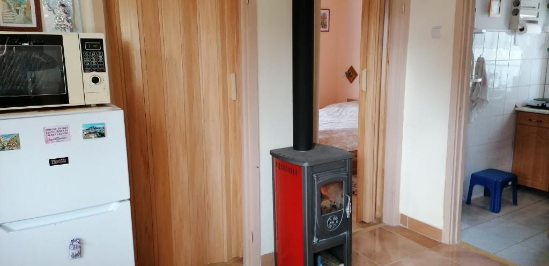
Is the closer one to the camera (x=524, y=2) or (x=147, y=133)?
(x=147, y=133)

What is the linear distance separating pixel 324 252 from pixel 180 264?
37.7 inches

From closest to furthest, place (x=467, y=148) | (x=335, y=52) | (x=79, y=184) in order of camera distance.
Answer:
(x=79, y=184)
(x=467, y=148)
(x=335, y=52)

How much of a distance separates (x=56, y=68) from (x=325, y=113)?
4.12 meters

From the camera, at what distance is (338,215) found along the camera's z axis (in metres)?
2.43

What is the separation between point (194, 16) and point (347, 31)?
4441mm

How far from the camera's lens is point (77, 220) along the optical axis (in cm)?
169

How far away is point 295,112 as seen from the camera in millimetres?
2480

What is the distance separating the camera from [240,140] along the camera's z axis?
2604mm

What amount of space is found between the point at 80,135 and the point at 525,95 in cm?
427

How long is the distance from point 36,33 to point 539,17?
4.40 meters

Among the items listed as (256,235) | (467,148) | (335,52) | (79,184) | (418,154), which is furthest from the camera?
(335,52)

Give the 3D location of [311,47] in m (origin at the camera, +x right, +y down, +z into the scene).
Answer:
(0.23, -0.52, 2.39)

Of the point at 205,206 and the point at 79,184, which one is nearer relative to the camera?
the point at 79,184

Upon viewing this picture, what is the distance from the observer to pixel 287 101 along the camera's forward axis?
8.72ft

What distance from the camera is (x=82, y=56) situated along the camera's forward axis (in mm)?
1731

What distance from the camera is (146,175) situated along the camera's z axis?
236 cm

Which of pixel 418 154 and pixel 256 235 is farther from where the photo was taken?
pixel 418 154

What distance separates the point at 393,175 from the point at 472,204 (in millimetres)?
1145

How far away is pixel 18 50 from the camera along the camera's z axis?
1618mm

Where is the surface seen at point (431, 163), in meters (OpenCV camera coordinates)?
(1.22, 0.24, 3.05)

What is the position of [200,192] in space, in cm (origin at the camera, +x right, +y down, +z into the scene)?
(-48, 39, 256)

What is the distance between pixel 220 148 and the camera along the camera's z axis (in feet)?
8.47
